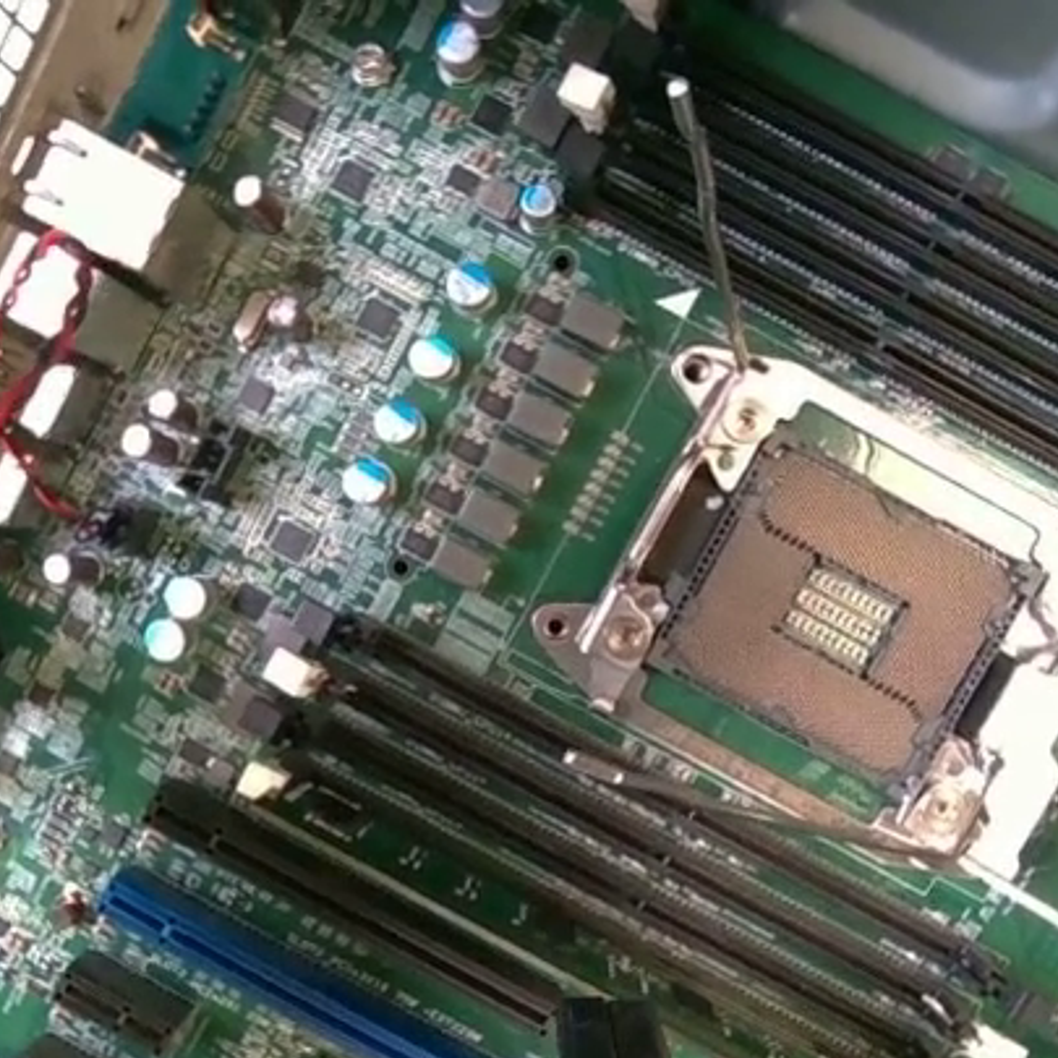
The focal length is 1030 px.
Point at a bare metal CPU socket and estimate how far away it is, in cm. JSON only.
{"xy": [842, 615], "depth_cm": 20.0}
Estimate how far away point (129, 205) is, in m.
0.171
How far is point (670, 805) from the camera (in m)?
0.199
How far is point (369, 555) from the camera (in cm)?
20.3
